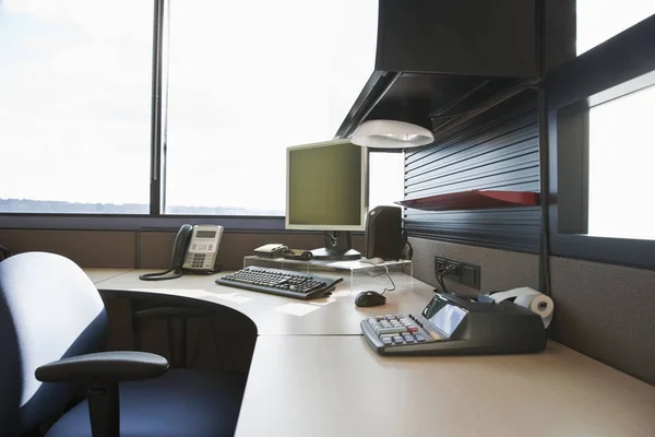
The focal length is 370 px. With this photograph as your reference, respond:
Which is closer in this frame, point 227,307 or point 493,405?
point 493,405

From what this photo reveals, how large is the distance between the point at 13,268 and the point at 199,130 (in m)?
1.57

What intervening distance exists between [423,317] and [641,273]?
0.42 metres

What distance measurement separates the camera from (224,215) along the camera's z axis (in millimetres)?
2115

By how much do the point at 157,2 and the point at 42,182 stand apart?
1260 mm

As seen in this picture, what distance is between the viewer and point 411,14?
2.74 feet

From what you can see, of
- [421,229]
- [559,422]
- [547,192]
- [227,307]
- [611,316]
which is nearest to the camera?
[559,422]

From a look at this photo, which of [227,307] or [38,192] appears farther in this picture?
[38,192]

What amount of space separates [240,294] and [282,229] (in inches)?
30.5

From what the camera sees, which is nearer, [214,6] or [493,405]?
[493,405]

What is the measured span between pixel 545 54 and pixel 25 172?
2.62 m

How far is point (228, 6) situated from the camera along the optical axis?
91.3 inches

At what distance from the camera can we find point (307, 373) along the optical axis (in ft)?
2.04

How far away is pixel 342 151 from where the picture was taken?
5.16 ft

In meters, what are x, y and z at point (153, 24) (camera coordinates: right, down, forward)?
(-1.04, -1.16, 2.19)

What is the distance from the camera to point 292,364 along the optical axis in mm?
660

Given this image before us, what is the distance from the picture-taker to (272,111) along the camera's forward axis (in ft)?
7.32

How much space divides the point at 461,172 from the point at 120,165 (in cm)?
192

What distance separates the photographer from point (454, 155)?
4.22ft

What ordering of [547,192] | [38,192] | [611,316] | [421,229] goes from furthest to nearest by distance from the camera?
[38,192]
[421,229]
[547,192]
[611,316]

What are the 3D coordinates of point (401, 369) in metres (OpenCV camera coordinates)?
(0.13, 0.27, 0.64)

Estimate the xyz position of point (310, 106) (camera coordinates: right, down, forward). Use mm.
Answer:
(-104, -688, 2254)

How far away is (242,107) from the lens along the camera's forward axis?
2.23 metres
